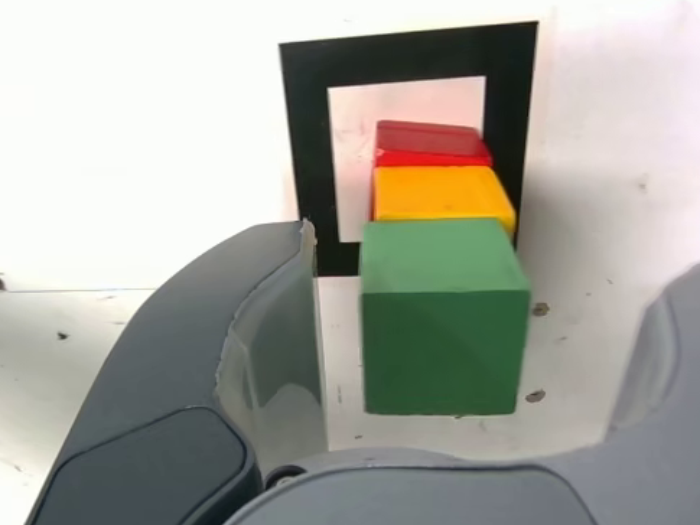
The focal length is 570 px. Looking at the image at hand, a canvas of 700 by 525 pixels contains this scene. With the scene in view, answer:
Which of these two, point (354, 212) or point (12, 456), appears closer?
point (354, 212)

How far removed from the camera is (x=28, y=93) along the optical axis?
0.23 m

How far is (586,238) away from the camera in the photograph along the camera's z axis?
0.845ft

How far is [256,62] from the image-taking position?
8.85 inches

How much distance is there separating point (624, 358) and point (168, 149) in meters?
0.24

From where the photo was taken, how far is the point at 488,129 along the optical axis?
23.5 cm

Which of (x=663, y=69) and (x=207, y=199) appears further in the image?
(x=207, y=199)

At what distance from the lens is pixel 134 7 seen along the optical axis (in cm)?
21.6

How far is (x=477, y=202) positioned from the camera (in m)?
0.18

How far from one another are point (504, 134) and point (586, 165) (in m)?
0.04

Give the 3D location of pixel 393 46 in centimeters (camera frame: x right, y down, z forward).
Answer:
(1.6, -8.3, 22.1)

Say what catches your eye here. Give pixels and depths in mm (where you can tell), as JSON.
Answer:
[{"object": "red cube", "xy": [429, 143], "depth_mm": 213}, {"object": "green cube", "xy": [443, 312]}, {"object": "yellow cube", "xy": [438, 196], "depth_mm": 182}]

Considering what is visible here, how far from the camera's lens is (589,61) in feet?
0.73

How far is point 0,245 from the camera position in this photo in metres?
0.27

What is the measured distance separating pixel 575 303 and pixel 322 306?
0.12 metres

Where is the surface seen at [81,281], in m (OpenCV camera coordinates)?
(-0.137, 0.010, 0.278)

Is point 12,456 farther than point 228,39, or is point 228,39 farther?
point 12,456

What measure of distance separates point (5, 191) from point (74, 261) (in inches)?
1.79
